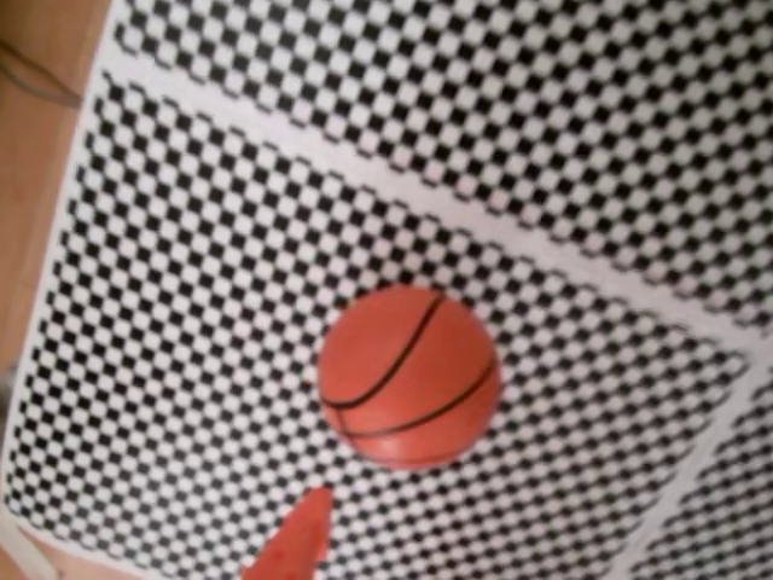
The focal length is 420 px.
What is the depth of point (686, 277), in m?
0.16
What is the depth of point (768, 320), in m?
0.17
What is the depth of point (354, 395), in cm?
11.9
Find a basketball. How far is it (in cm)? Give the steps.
Location: (408, 377)
Opposite edges: (409, 285), (409, 467)
Size in pixels = 467 - 285 = 182 px
Real size ~ 5.3 cm
Distance = focal length * real size / size in pixels = 420 * 5.3 / 182 = 12.2 cm
